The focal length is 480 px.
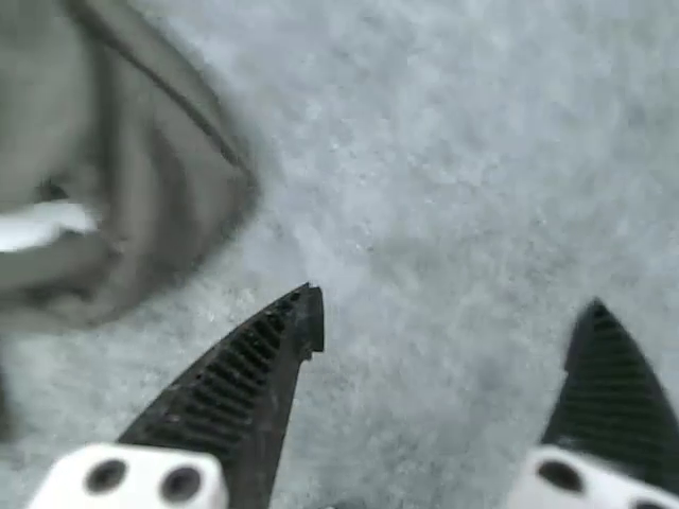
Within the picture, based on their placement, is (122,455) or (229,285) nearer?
(122,455)

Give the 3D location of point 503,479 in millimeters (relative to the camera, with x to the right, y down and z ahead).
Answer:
(73, 100, 209)

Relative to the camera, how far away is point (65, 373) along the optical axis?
0.544 ft

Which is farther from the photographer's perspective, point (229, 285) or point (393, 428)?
point (393, 428)

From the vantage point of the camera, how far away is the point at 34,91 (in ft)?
0.455

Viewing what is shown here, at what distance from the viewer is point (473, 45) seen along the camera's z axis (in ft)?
0.497

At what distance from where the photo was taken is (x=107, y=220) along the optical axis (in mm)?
152

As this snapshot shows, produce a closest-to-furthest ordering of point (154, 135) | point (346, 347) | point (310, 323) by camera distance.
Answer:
point (310, 323) < point (154, 135) < point (346, 347)

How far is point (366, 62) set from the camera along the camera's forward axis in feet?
0.487

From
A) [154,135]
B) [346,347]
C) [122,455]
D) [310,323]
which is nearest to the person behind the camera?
[122,455]

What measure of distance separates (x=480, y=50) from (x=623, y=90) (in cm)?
5.5

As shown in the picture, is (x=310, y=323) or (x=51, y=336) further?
(x=51, y=336)

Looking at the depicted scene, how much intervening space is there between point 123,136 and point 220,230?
0.040 m

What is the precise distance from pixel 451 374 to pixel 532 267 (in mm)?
51

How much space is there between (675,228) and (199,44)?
183 millimetres

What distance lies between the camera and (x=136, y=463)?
0.247 feet

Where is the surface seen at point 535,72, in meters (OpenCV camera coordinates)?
(0.065, -0.057, 0.157)

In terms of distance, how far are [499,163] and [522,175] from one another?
0.010m

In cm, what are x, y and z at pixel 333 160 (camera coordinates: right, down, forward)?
(0.0, -2.8, 15.6)

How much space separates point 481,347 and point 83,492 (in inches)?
5.86

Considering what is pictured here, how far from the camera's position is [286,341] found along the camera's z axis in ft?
0.367

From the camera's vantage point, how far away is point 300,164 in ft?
0.511

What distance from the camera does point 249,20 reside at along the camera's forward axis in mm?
141
